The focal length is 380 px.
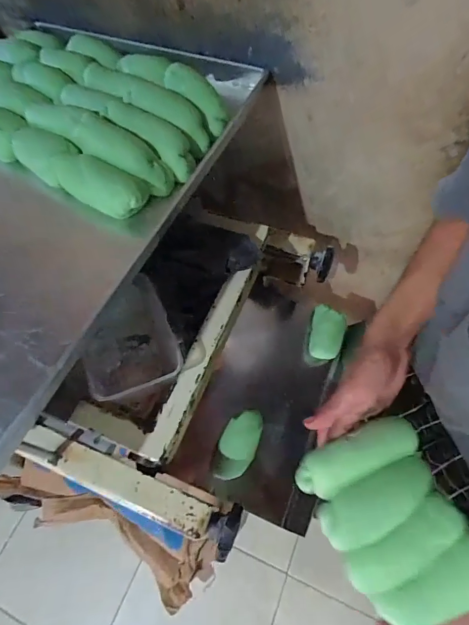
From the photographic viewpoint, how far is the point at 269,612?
1.058 metres

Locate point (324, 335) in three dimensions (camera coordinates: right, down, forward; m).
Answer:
(0.167, 0.043, 0.700)

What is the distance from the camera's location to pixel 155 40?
655 millimetres

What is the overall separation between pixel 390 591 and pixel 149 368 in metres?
0.379

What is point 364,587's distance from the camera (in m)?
0.331

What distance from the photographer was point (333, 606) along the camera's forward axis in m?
1.068

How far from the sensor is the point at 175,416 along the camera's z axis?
1.570 feet

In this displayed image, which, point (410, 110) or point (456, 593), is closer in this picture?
point (456, 593)

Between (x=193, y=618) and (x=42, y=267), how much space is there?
1066 millimetres

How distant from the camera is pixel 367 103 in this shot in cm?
51.5

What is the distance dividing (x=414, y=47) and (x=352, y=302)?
1.879 ft

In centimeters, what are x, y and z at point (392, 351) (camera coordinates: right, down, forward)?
(16.4, 4.1, 39.2)

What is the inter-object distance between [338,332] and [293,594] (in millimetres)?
857

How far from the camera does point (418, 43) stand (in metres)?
0.443

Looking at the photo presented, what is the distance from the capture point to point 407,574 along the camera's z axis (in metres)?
0.333

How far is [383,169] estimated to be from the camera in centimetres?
62.1

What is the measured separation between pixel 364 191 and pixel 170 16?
1.399ft

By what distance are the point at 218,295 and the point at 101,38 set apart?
47.1 centimetres

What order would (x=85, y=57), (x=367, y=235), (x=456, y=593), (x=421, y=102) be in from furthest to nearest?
(x=367, y=235) → (x=85, y=57) → (x=421, y=102) → (x=456, y=593)

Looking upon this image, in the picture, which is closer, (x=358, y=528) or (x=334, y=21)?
(x=358, y=528)

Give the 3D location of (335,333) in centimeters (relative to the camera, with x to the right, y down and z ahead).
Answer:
(18.6, 3.8, 69.5)

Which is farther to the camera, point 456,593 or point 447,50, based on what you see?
point 447,50

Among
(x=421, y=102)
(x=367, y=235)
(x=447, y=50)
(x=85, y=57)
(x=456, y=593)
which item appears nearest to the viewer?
(x=456, y=593)
